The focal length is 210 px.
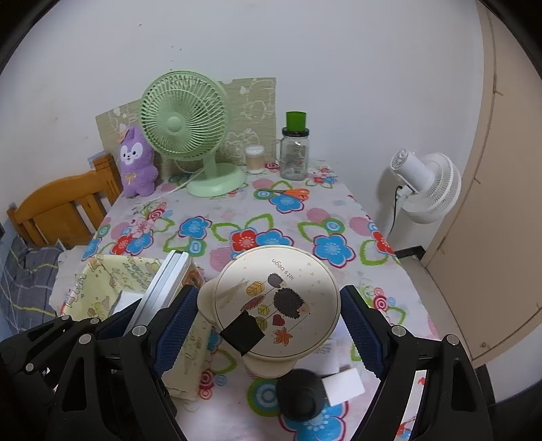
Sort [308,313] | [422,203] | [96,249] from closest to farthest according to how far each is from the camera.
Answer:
[308,313], [96,249], [422,203]

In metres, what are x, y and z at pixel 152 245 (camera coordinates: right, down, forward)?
(-0.250, 0.029, 0.396)

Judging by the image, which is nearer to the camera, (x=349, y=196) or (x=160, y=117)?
(x=160, y=117)

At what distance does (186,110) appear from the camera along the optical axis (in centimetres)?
33.6

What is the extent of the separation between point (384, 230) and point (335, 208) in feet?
2.250

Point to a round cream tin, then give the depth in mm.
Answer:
(276, 302), 111 mm

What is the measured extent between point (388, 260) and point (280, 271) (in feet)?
1.038

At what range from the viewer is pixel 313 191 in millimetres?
525

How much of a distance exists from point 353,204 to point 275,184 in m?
0.213

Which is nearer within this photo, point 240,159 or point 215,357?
point 215,357

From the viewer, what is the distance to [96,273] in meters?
0.241

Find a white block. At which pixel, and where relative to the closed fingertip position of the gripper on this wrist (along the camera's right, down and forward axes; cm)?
(342, 385), offset (8.5, 14.2, 5.5)

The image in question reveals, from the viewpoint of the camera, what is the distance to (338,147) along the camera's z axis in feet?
2.179

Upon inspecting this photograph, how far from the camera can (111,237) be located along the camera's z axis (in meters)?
0.420

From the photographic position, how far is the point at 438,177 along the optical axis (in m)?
0.528

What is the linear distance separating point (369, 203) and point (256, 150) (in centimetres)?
57.2

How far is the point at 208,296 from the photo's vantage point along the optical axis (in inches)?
4.64

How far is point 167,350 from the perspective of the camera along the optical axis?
0.227 ft

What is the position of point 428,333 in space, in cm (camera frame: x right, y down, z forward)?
(25.4, 16.2, 23.1)
